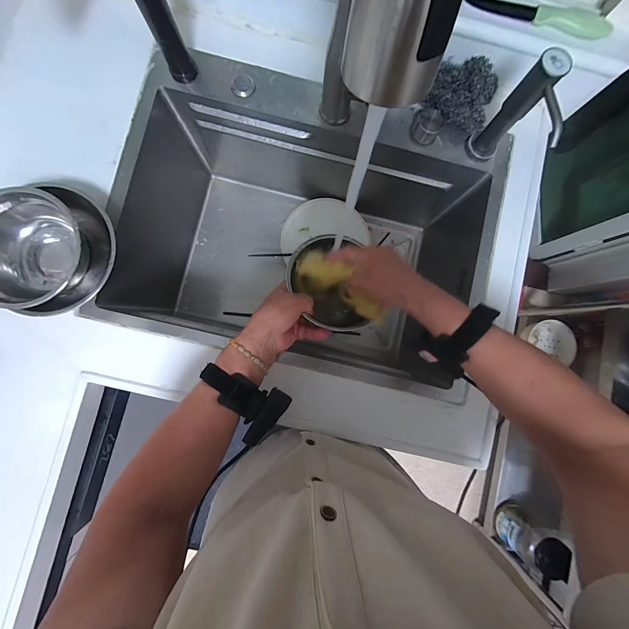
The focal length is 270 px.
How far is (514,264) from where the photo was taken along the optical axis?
0.423 meters

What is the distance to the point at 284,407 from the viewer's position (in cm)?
32.9

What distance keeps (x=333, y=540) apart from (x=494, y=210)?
19.57 inches

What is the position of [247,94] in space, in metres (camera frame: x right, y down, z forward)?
(-0.108, -0.356, 0.430)

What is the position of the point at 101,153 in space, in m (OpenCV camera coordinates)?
(-0.438, -0.332, 0.546)

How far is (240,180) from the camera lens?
0.659 m

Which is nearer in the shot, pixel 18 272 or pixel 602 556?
pixel 602 556

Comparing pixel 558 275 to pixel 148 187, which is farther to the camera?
pixel 558 275

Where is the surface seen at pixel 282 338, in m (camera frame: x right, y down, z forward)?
(-0.041, 0.031, 0.343)

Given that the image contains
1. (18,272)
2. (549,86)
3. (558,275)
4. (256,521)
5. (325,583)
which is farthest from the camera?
(558,275)

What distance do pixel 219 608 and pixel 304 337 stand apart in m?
0.264

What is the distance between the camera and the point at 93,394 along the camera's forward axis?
0.397m

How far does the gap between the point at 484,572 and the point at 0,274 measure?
0.608 meters

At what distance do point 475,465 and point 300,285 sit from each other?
386 millimetres

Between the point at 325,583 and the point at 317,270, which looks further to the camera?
the point at 317,270

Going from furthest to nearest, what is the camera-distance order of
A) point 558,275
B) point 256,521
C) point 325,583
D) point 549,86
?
point 558,275 → point 549,86 → point 256,521 → point 325,583

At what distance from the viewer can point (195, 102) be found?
0.438 meters

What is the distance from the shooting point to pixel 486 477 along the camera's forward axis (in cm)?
126.0

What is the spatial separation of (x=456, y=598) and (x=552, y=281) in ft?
5.691

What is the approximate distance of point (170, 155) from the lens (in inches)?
22.33

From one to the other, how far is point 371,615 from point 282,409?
0.654 ft

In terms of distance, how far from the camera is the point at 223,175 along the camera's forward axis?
25.42 inches

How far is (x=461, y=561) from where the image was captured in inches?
6.58
